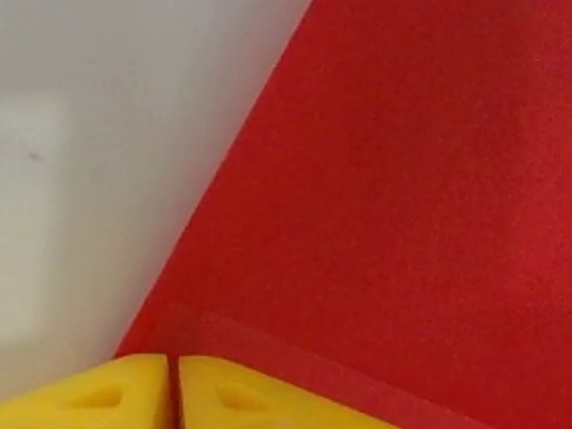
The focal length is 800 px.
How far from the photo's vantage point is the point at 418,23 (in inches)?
3.83

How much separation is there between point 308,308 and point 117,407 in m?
0.03

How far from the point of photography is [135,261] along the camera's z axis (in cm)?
8.8

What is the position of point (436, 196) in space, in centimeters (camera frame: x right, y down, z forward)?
(1.9, -0.2, 10.4)

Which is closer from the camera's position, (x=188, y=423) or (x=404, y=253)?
(x=188, y=423)

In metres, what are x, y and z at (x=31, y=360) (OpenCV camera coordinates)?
(-0.027, 0.016, 0.084)

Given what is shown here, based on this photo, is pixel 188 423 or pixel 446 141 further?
pixel 446 141

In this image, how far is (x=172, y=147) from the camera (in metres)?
0.09

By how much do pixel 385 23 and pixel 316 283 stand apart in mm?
32

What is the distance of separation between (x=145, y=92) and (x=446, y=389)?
58 millimetres

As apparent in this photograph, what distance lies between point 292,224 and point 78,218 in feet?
0.08

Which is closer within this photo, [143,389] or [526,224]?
[143,389]

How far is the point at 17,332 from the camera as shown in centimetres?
8.3

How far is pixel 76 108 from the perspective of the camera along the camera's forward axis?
80 mm

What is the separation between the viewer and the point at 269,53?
90 mm

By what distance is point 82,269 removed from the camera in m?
0.09

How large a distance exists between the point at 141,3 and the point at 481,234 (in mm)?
55

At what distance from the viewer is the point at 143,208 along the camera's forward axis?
8.7cm

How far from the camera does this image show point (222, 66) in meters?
0.09

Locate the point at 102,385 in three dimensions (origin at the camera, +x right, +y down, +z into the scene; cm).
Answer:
(-1.9, 1.7, 8.1)
